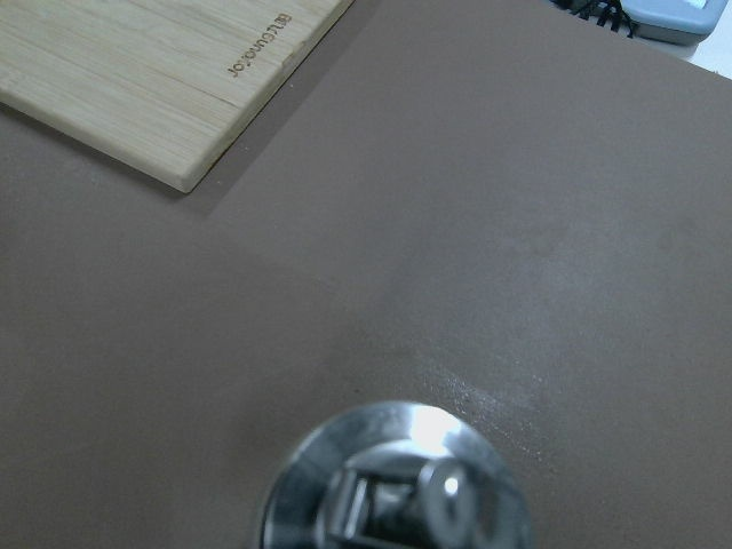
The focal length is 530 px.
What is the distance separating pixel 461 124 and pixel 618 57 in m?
0.145

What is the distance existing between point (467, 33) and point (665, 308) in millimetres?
246

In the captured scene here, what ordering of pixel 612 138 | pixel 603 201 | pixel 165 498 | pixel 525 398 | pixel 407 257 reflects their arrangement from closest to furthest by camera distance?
pixel 165 498, pixel 525 398, pixel 407 257, pixel 603 201, pixel 612 138

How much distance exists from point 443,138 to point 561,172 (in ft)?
0.265

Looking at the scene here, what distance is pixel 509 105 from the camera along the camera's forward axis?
37.4cm

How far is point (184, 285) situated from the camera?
0.984 ft

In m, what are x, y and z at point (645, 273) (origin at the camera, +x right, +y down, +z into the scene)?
(0.167, 0.001, 0.318)

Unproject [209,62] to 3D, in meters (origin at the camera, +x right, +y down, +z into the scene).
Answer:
(-0.106, -0.142, 0.356)

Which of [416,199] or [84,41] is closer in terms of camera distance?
[416,199]

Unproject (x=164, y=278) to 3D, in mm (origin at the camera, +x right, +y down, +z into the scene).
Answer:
(-116, 3, 301)

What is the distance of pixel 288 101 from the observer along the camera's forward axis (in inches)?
14.36

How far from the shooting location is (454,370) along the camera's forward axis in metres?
0.286

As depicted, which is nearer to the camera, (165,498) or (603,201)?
(165,498)

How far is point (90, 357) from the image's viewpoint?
0.279 meters

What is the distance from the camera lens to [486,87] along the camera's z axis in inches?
14.98

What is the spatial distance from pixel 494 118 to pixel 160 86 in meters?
0.225

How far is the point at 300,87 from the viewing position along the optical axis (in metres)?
0.371

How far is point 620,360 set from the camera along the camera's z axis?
0.293 metres

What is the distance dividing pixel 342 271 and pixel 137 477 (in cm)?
14.8

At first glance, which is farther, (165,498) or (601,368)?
(601,368)

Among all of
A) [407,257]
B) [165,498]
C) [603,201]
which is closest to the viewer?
[165,498]

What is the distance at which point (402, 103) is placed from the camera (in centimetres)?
36.9

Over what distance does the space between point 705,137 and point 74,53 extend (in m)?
0.437
